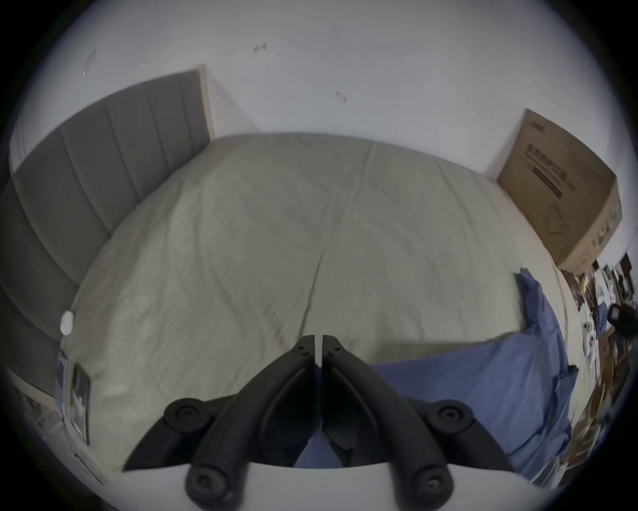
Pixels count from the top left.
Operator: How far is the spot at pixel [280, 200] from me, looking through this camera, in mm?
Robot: 375 mm.
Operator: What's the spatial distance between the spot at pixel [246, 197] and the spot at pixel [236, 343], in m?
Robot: 0.299 m.
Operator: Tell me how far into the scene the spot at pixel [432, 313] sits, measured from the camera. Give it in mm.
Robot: 234 mm.
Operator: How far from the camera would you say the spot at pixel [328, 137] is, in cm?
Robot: 69.4 cm.
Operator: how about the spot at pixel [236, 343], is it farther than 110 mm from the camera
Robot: Yes.
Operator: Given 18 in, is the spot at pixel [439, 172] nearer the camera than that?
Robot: No.
